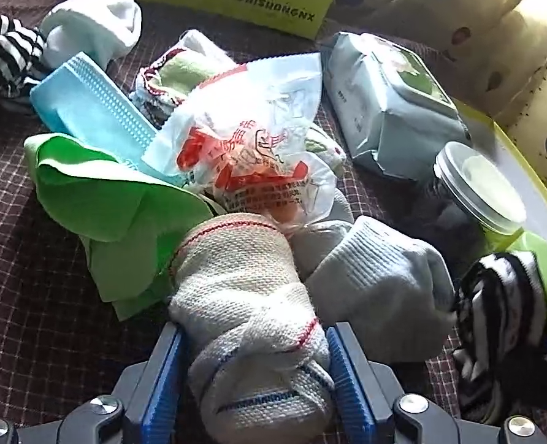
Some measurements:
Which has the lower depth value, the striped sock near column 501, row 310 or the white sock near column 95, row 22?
The closer one is the striped sock.

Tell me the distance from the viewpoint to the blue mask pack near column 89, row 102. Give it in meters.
The blue mask pack near column 89, row 102 sits about 0.146 m away.

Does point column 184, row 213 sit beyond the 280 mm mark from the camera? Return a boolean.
False

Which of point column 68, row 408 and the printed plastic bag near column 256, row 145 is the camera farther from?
That would be the printed plastic bag near column 256, row 145.

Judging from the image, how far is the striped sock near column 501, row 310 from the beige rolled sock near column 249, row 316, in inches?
Approximately 3.5 in.

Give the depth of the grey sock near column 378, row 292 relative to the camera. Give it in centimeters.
Approximately 14.0 cm.

